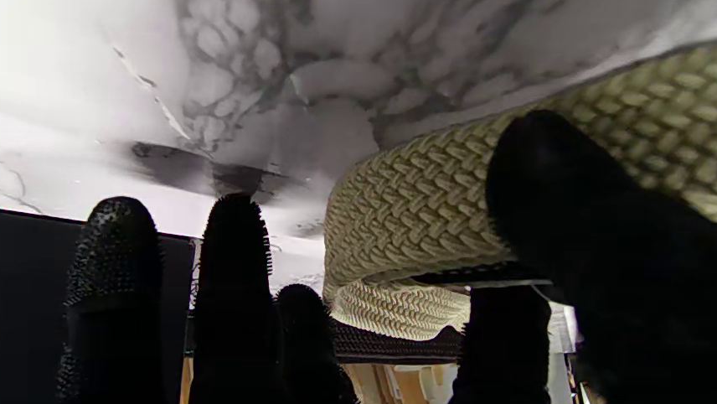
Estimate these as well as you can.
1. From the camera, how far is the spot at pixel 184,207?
155 millimetres
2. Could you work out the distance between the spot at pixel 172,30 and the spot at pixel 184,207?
87 millimetres
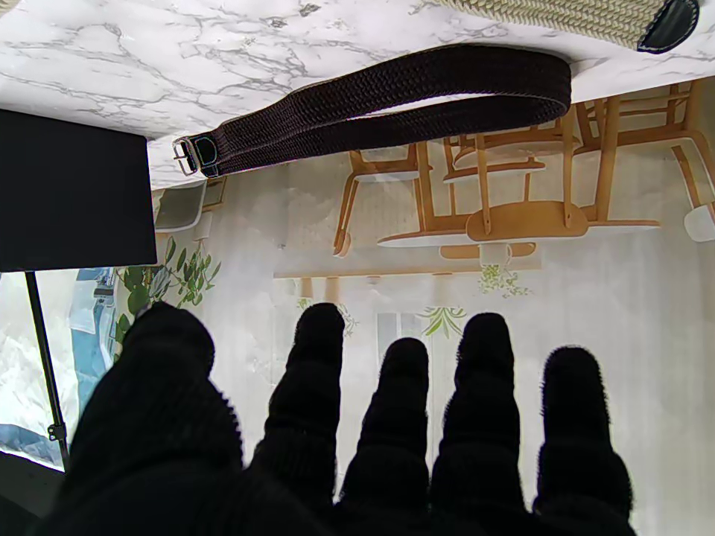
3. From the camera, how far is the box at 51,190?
410 millimetres
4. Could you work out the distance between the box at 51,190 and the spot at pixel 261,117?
216 millimetres
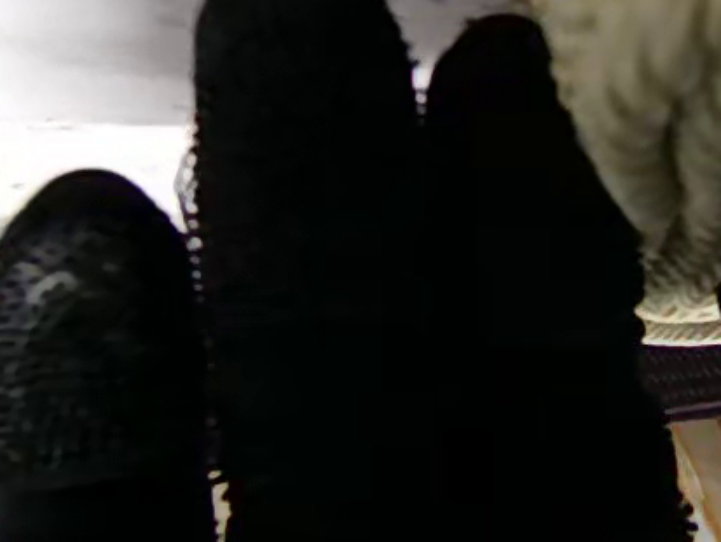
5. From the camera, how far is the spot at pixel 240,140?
79 millimetres
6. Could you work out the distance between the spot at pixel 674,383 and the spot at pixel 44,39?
308 millimetres
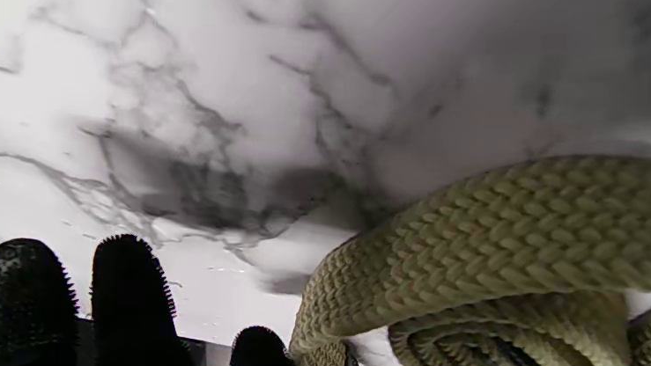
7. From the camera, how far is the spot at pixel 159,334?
91 millimetres
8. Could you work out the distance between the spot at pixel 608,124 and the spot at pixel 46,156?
136 millimetres
